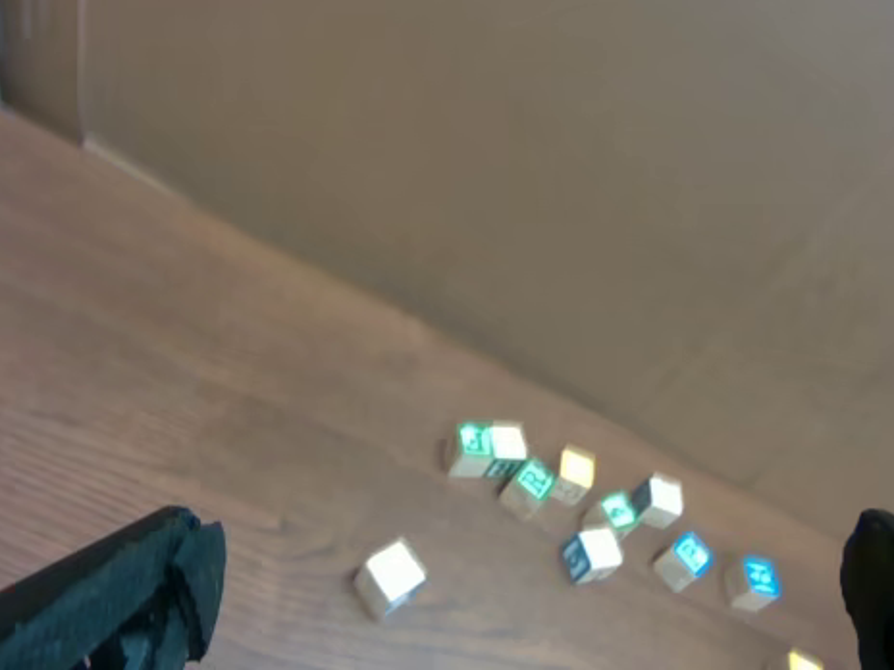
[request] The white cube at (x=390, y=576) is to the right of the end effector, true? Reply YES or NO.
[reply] NO
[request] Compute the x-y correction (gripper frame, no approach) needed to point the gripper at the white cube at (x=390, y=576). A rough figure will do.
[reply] 3 inches left / 10 inches down
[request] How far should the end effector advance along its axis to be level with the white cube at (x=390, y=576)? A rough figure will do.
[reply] ~9 inches
